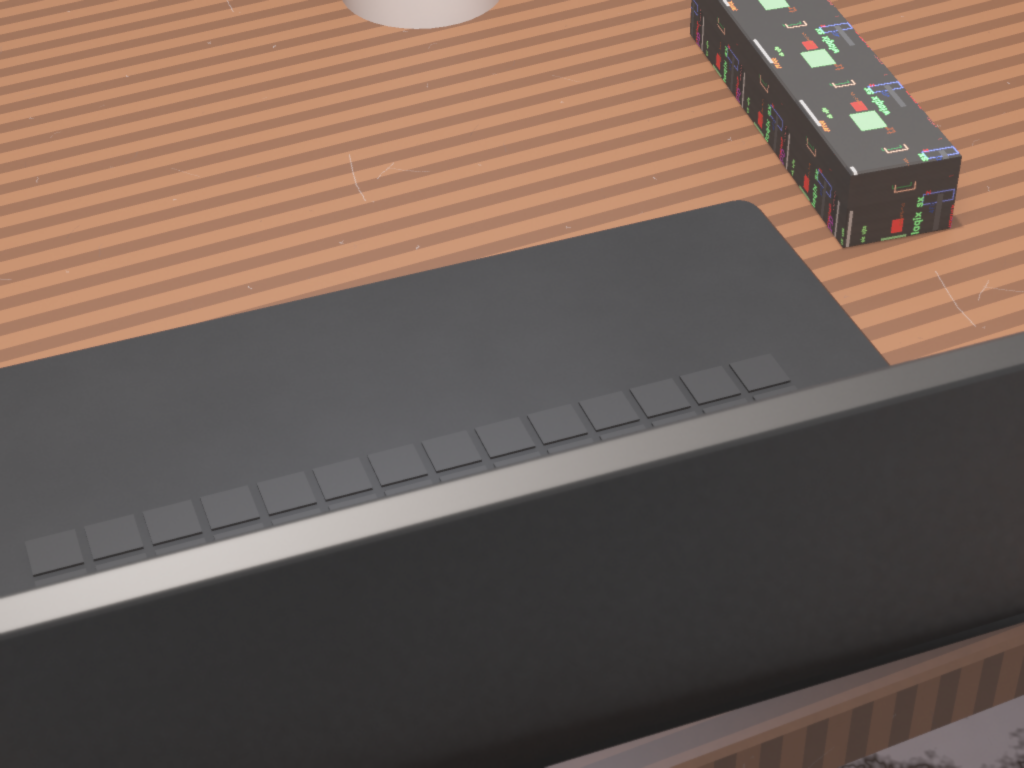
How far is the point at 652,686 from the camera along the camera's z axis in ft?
1.69

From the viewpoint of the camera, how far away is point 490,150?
0.81 meters

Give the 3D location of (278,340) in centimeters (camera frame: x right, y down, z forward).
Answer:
(-8.4, -1.6, 69.1)

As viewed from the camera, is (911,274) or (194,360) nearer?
(194,360)

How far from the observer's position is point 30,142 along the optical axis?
0.82m

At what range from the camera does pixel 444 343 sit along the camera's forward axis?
688mm

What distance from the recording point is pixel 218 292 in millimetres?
734

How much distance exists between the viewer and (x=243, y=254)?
75.3 cm

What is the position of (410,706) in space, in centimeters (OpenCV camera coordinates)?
(-2.4, 7.6, 45.3)

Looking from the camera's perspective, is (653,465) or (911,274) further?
(911,274)

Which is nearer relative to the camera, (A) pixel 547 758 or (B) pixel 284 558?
(B) pixel 284 558

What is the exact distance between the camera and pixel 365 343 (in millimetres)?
689

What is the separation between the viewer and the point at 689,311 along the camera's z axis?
2.297 ft

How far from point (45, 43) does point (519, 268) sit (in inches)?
11.55

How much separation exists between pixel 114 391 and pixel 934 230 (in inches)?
12.73

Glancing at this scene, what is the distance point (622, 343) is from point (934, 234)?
151mm

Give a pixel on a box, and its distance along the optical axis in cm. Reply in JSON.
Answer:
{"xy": [832, 116], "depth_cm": 75.8}

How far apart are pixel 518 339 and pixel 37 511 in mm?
179
